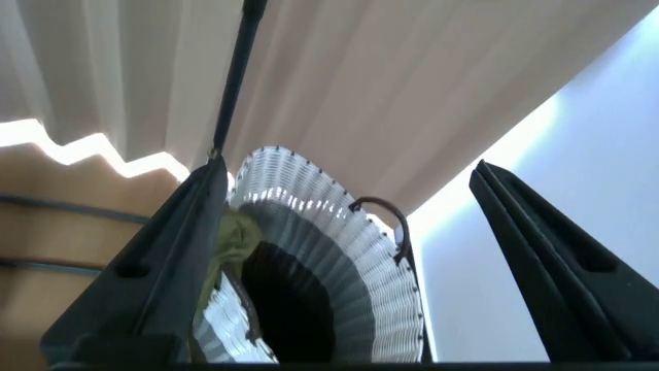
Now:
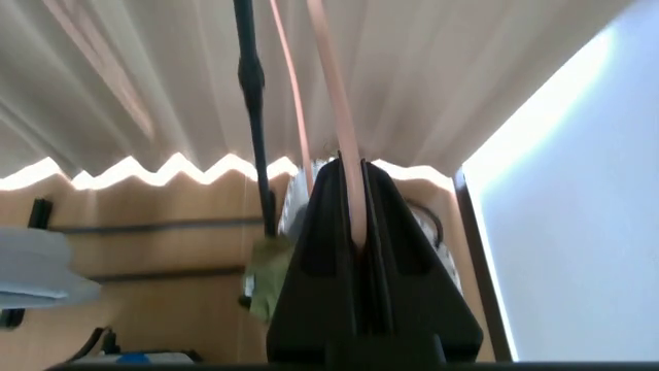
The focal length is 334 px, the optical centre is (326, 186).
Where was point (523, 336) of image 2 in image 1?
out of view
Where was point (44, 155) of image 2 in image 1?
out of view
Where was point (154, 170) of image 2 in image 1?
[63, 143]
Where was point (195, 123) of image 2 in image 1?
[139, 91]
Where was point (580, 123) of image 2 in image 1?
[531, 176]
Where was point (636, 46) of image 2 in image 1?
[580, 112]
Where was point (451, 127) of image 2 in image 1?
[406, 175]
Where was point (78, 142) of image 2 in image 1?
out of view
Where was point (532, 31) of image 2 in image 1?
[498, 83]
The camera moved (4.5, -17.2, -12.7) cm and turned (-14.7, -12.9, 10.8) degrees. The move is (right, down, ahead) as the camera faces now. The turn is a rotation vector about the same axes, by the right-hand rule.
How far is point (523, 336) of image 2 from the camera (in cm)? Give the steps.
Same point in image 1: out of view, so can't triangulate
Depth by eye ~ 97.2 cm
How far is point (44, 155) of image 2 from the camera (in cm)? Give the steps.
Same point in image 1: out of view, so can't triangulate
Depth by eye ~ 89.2 cm
